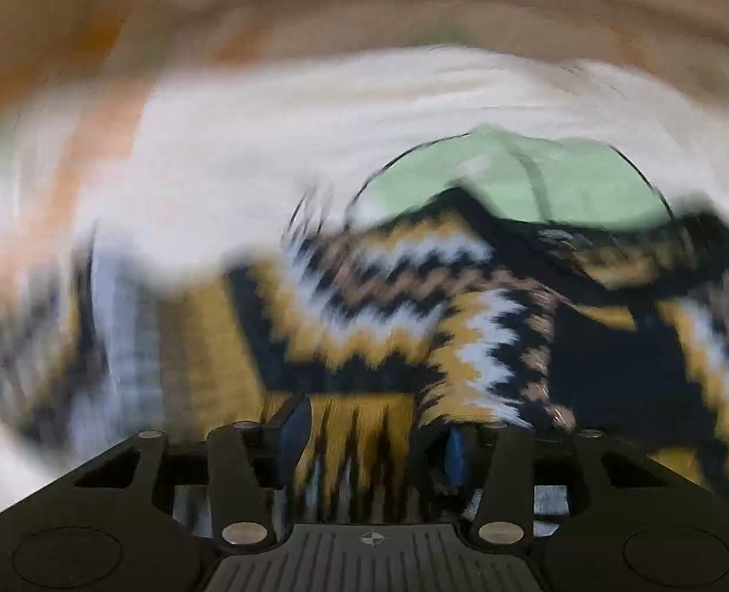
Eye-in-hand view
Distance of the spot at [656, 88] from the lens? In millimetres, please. Approximately 454 mm.
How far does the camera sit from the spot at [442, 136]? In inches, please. The spot at [442, 136] sits about 14.9 in away.
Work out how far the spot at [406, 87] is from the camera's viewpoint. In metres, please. 0.440 m or so.
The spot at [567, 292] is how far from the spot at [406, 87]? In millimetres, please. Roughly 340 mm.
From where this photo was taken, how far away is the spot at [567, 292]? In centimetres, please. Roughly 19.5 cm from the viewpoint.
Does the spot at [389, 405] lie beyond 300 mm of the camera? no
